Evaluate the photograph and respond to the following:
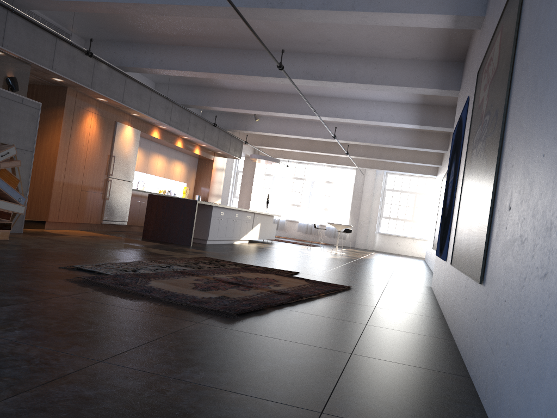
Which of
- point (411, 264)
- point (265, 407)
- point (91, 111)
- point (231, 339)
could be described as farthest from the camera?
point (411, 264)

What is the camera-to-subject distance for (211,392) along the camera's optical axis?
2.15 meters

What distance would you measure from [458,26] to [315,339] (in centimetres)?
447

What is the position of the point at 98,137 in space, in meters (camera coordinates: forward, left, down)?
(10.12, 4.22, -1.71)

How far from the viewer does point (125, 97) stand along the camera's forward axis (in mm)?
10042

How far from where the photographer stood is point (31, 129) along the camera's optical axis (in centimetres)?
775

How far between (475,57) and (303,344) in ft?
15.1

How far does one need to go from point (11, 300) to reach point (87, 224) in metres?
7.42

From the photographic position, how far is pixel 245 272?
21.4 feet

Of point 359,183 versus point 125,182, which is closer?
point 125,182

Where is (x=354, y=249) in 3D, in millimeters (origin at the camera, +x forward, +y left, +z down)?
(21286, -2472, 1301)

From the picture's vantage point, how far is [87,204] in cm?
1007

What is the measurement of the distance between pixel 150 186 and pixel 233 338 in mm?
11512

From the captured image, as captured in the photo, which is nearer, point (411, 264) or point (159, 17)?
point (159, 17)

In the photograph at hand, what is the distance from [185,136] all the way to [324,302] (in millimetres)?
9477

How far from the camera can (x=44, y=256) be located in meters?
5.61

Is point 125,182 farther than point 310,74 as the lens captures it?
Yes

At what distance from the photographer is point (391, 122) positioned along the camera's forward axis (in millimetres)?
11483

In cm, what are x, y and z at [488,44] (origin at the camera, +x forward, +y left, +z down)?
(478, -188, -173)

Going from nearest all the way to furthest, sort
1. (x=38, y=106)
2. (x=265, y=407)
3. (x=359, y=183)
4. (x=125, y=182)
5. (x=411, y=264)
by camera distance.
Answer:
(x=265, y=407), (x=38, y=106), (x=125, y=182), (x=411, y=264), (x=359, y=183)

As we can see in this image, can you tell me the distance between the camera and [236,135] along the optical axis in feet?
60.8

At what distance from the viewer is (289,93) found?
1209 cm

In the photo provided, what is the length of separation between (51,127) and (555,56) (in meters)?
9.19
